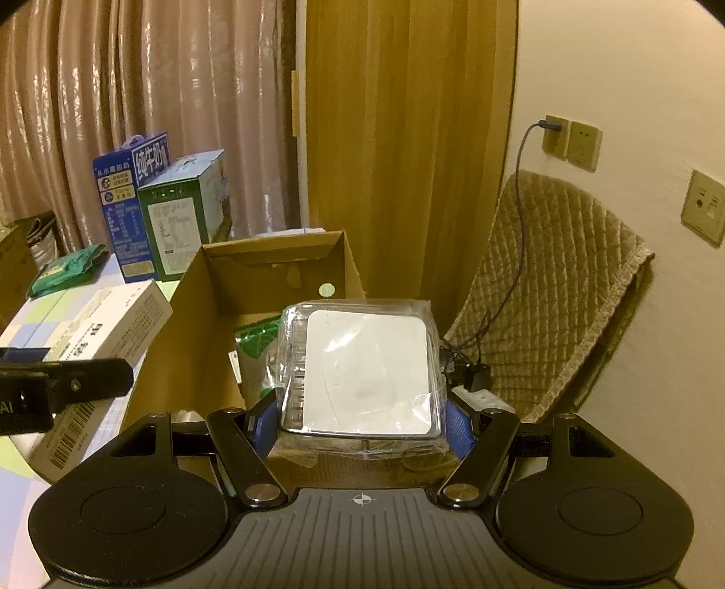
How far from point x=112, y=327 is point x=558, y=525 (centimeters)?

Approx. 18.2 cm.

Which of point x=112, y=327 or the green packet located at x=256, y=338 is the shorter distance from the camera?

Point x=112, y=327.

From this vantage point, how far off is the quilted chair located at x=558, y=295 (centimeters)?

Approx. 56.3 cm.

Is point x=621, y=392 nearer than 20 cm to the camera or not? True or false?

False.

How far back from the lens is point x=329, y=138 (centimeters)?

Approx. 66.3 cm.

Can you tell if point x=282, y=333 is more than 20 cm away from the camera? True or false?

False.

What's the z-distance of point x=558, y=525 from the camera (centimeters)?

Approx. 4.2 cm.

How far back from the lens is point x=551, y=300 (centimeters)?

Approx. 58.2 cm.

